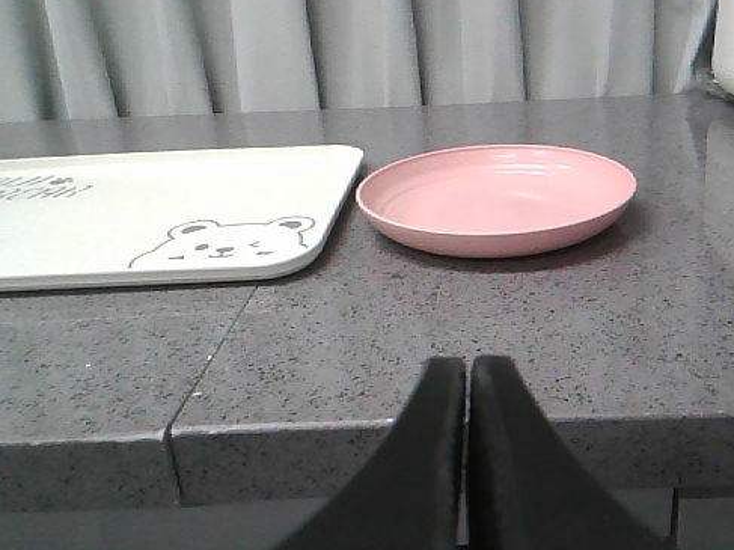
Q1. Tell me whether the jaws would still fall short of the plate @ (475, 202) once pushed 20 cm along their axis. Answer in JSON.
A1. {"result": true}

